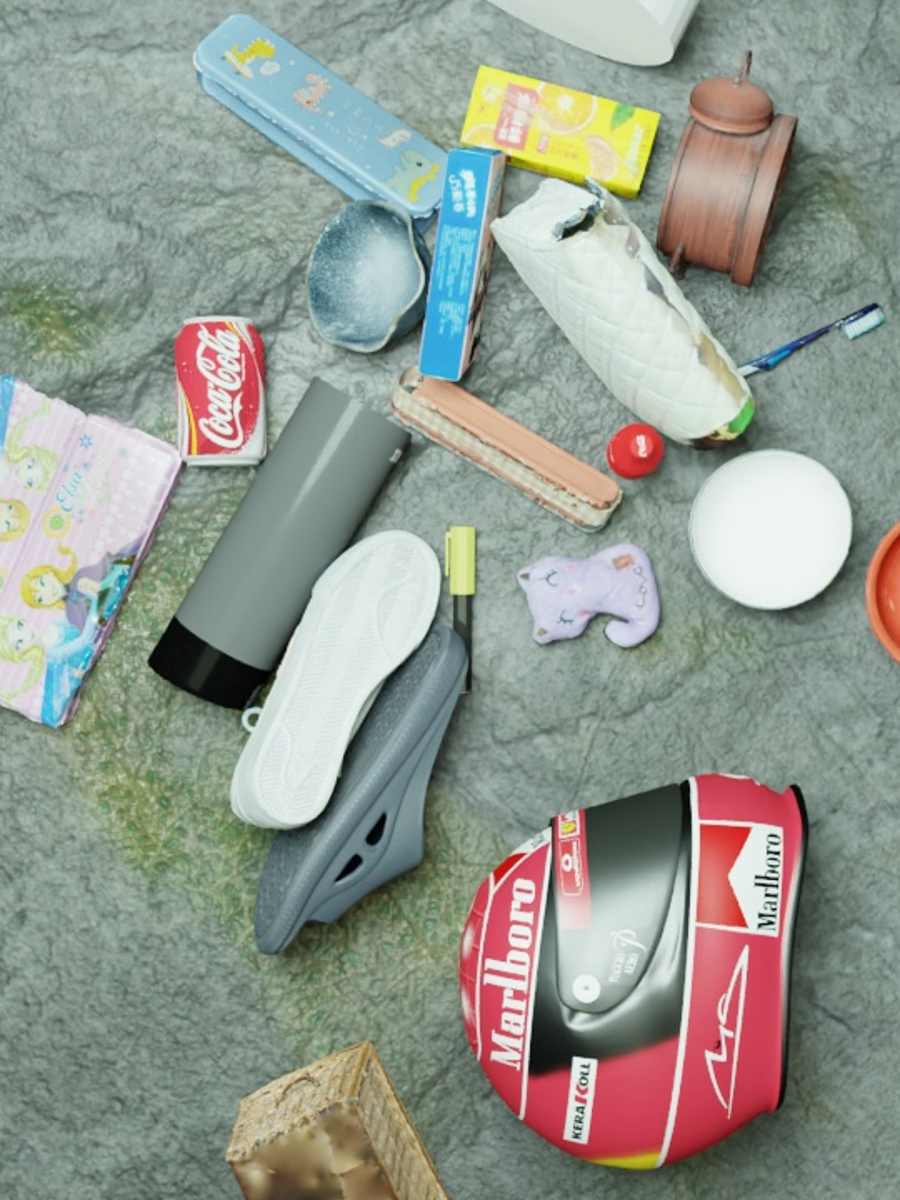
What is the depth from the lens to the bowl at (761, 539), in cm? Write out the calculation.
Opposite edges: (688, 529), (852, 529)
Real size parallel to the image plane ≈ 11.8 cm
Size in pixels = 852 − 688 = 164 px
Focal length ≈ 1530 px
Depth = focal length × real size ÷ size in pixels = 1530 × 11.8 ÷ 164 = 110.1 cm
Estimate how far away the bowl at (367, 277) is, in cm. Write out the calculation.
Opposite edges: (365, 200), (365, 354)
Real size parallel to the image plane ≈ 11.0 cm
Size in pixels = 354 − 200 = 154 px
Depth = focal length × real size ÷ size in pixels = 1530 × 11.0 ÷ 154 = 109.3 cm
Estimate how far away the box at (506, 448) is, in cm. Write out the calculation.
Opposite edges: (396, 385), (614, 512)
Real size parallel to the image plane ≈ 18.5 cm
Size in pixels = √((614 − 396)² + (512 − 385)²) = 252 px
Depth = focal length × real size ÷ size in pixels = 1530 × 18.5 ÷ 252 = 112.3 cm
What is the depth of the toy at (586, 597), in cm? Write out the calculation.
Opposite edges: (518, 582), (656, 582)
Real size parallel to the image plane ≈ 10.1 cm
Size in pixels = 656 − 518 = 138 px
Depth = focal length × real size ÷ size in pixels = 1530 × 10.1 ÷ 138 = 112.0 cm
